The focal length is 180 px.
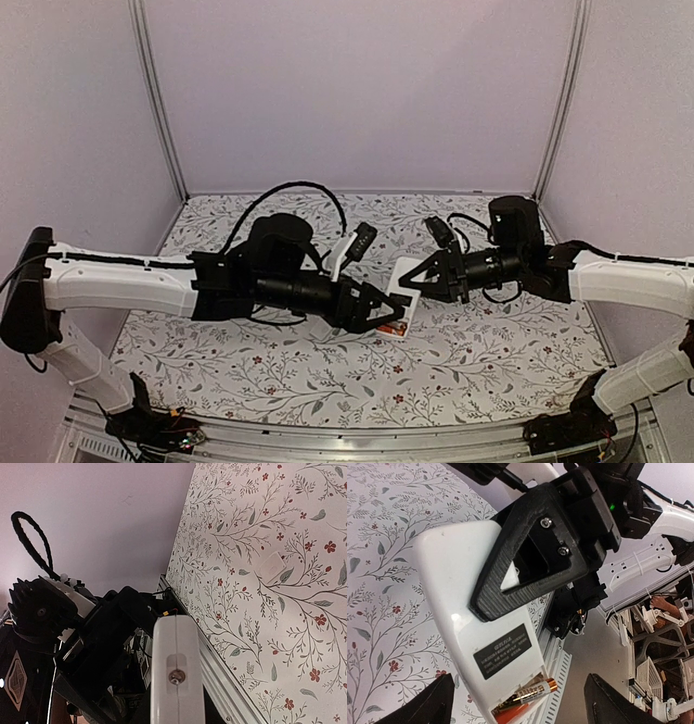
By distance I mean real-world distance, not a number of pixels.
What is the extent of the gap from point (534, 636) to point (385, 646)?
0.757ft

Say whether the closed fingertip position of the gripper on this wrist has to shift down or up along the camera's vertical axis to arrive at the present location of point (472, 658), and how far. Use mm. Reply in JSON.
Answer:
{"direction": "up", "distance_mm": 19}

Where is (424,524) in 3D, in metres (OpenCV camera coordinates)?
(-0.210, -0.147, 0.357)

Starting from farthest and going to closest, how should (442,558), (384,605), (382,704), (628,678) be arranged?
(628,678)
(384,605)
(382,704)
(442,558)

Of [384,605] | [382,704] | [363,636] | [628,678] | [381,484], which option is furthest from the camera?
[628,678]

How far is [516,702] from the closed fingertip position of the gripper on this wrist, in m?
0.02

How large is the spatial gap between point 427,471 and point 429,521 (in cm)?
24.3

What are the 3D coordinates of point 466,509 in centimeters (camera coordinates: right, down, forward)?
(-14.7, -22.5, 47.2)

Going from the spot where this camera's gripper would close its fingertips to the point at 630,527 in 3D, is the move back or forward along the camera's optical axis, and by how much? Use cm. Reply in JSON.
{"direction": "forward", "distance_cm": 8.4}

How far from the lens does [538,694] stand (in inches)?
4.17

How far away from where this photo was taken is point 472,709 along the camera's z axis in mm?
245

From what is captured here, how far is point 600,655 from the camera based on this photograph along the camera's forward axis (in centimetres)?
53.7

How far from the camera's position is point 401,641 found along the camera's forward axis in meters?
0.23

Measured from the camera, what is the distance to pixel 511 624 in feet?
0.34

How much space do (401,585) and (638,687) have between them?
866 mm

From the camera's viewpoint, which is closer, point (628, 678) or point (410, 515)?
point (410, 515)

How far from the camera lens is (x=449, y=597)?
0.266 ft

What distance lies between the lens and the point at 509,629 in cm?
10.2

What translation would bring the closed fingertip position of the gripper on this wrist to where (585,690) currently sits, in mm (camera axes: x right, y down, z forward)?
(39, 6, 1)

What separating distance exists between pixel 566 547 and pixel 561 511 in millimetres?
23

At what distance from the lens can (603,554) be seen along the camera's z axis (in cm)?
11.9

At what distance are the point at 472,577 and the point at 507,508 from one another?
0.05m

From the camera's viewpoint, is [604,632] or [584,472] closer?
[584,472]

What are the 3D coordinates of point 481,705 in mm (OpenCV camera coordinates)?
(-21, 64, 89)

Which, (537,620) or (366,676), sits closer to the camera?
(366,676)

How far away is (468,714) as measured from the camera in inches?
9.31

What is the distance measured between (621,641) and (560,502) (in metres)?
0.77
